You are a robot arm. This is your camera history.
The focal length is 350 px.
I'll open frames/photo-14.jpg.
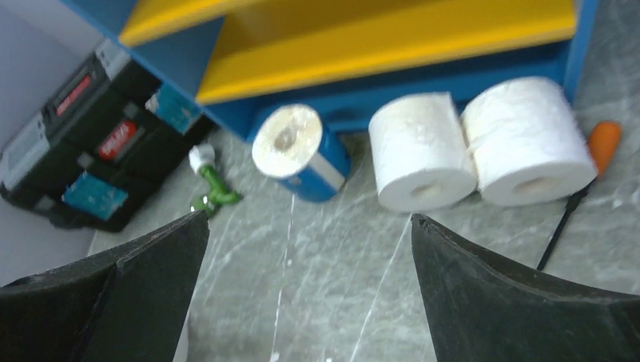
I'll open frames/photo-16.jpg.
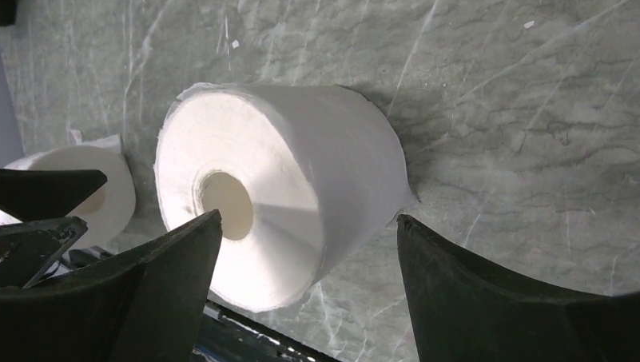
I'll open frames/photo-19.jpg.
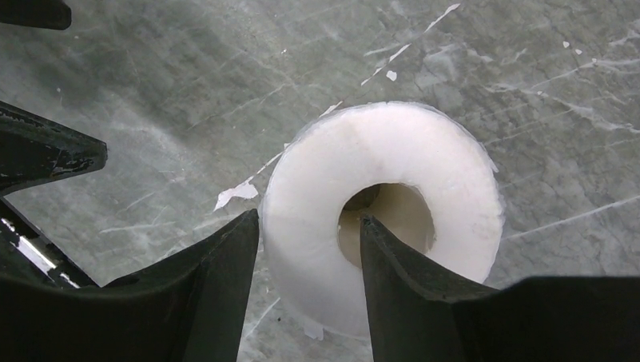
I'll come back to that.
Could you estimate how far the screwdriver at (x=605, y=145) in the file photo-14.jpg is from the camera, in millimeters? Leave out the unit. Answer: 366
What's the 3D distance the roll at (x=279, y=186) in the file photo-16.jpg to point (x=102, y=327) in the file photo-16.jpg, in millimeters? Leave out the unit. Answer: 84
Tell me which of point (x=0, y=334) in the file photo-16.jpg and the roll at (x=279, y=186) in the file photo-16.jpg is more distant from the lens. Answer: roll at (x=279, y=186) in the file photo-16.jpg
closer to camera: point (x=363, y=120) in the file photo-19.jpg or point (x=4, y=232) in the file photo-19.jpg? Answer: point (x=363, y=120) in the file photo-19.jpg
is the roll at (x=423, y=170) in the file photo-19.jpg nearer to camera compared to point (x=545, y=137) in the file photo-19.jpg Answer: Yes
